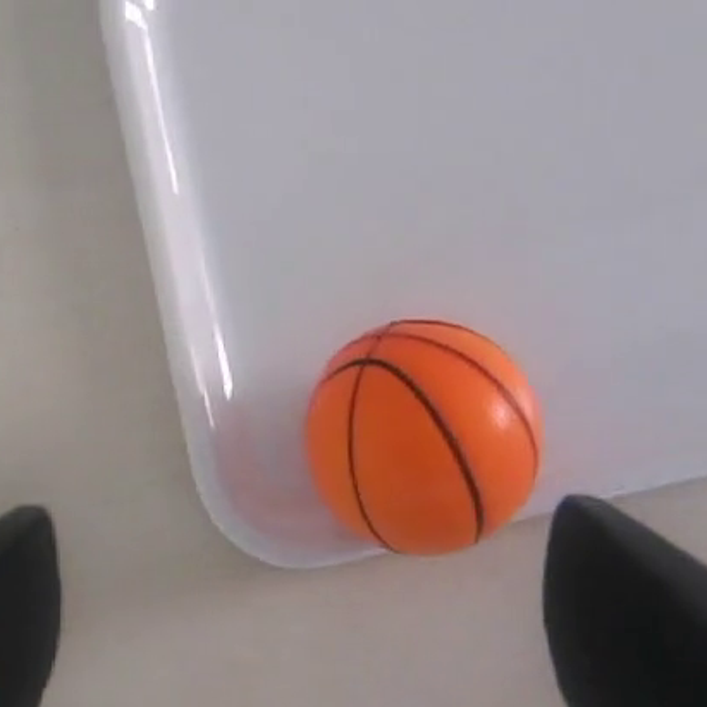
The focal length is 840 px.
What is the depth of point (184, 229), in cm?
25.3
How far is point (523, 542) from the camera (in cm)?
24.7
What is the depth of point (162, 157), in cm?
25.6
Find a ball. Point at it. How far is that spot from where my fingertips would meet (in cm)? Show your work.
Where the fingertips would meet: at (316, 600), depth ~ 12.0 cm
Ball: at (424, 420), depth ~ 18.9 cm
Forward = object depth - fingertip depth = 18.9 - 12.0 = 6.9 cm
Right of the fingertips ~ 2.5 cm
Down from the fingertips ~ -2.2 cm
Straight-line distance = sqrt(forward**2 + right**2 + down**2) = sqrt(6.9**2 + 2.5**2 + (-2.2)**2) = 7.7 cm
